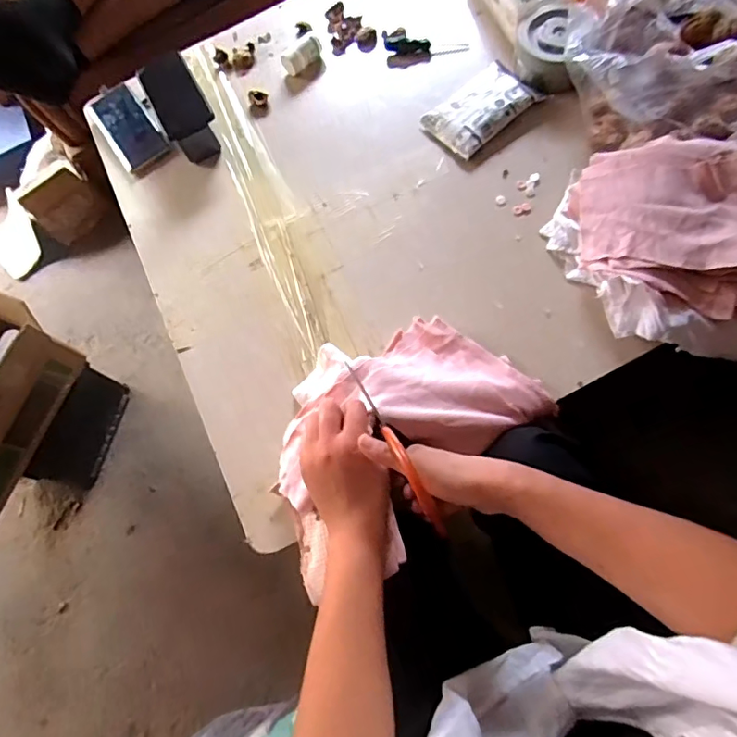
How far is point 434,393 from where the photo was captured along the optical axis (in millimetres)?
562

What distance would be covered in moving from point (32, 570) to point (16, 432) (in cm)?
35.8

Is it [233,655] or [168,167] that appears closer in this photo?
[168,167]

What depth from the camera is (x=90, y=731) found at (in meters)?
0.954

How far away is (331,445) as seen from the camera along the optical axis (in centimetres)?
47.7

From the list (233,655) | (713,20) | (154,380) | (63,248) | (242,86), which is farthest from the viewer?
(63,248)

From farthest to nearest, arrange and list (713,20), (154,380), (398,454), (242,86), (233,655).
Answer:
(154,380) > (233,655) > (242,86) > (713,20) > (398,454)

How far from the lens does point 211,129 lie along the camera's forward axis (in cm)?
75.7

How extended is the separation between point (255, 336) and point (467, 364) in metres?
0.265

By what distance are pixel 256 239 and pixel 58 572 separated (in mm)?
844

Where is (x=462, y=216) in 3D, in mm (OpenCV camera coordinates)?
(121, -195, 668)

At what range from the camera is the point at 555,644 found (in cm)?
50.5

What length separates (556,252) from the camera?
2.067 feet

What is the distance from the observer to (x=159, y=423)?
113.1cm

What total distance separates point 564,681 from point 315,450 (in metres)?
0.287

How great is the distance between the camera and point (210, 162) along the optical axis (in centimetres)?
75.2

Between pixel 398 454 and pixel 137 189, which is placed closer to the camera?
pixel 398 454

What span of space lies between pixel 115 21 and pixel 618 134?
0.934m

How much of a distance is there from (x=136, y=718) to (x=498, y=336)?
95.9 centimetres

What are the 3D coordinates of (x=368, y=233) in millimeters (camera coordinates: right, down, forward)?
(1, -175, 678)

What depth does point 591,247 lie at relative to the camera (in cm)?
58.8

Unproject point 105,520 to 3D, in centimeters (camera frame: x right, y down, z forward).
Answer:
(-54.9, 31.7, 108.5)

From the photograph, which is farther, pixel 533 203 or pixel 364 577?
pixel 533 203
